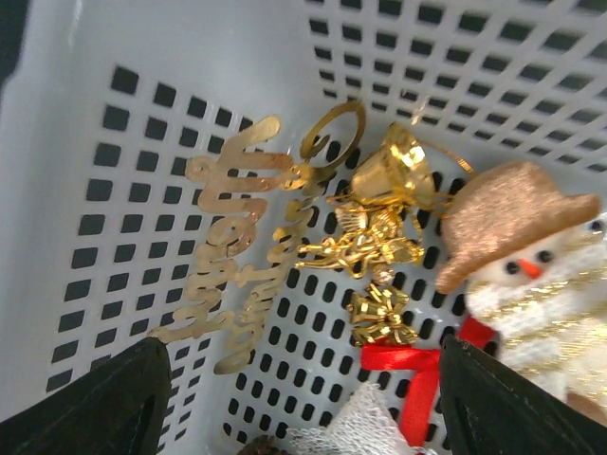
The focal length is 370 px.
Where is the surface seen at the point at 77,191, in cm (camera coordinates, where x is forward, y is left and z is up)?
(9.9, 6.1, 1.0)

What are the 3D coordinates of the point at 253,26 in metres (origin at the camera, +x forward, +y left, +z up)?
(0.112, 0.015, 0.062)

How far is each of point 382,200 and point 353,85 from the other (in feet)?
0.151

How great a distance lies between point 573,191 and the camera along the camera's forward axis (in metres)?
0.147

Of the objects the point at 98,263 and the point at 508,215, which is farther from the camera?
the point at 508,215

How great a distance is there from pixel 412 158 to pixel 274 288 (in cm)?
8.8

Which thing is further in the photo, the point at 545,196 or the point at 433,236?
the point at 433,236

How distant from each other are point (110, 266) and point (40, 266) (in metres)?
0.021

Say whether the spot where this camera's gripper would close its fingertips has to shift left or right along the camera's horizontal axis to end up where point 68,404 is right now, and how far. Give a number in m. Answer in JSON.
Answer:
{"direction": "left", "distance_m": 0.039}

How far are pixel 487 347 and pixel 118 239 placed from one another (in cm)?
15.2

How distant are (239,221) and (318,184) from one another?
1.51 inches

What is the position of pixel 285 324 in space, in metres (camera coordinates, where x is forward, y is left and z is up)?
(0.185, 0.010, -0.047)

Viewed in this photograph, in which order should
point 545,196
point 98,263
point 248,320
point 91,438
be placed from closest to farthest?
1. point 91,438
2. point 98,263
3. point 545,196
4. point 248,320

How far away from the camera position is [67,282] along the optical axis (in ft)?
0.346

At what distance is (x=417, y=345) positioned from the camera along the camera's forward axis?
0.170 m

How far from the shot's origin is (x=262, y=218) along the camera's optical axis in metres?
0.177

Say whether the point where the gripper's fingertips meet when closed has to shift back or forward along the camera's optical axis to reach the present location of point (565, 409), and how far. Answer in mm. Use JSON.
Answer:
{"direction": "back", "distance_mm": 36}

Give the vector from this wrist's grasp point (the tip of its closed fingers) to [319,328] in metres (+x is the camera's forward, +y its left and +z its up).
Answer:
(0.085, -0.006, -0.015)

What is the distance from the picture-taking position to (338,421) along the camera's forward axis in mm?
172

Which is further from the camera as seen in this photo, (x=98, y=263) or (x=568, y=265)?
(x=568, y=265)

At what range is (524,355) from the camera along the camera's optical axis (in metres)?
0.142

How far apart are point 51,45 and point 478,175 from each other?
145 millimetres

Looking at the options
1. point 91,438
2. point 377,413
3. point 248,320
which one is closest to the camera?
point 91,438

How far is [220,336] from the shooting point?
0.183 m

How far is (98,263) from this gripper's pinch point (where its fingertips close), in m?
0.069

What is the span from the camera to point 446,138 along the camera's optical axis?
15.2cm

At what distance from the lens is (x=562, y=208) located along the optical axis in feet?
0.442
